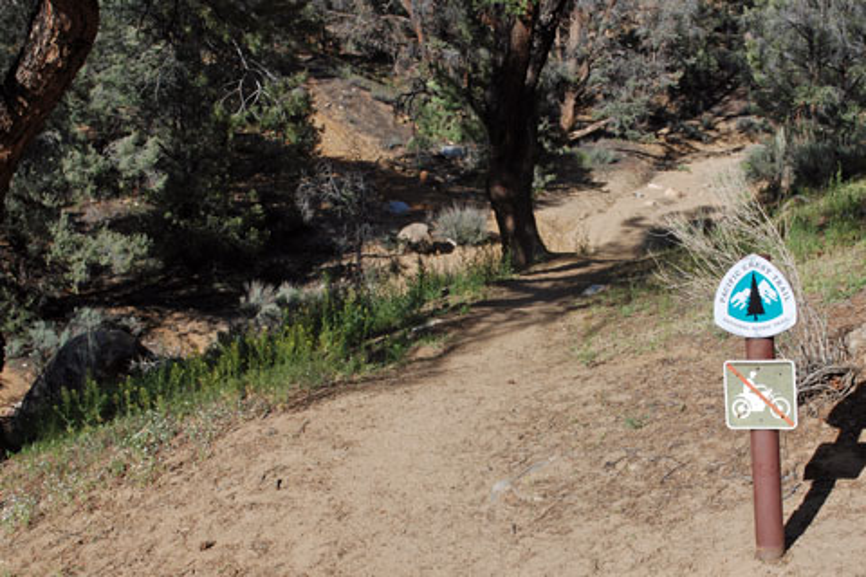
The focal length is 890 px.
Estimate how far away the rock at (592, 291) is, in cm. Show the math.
Endpoints: (581, 294), (606, 286)
Actual span ≈ 25.6 cm
Span in the image = √((606 − 581)² + (294 − 286)²) = 26 px
Depth = focal length × actual span / span in the image = 890 × 25.6 / 26 = 876.3 cm
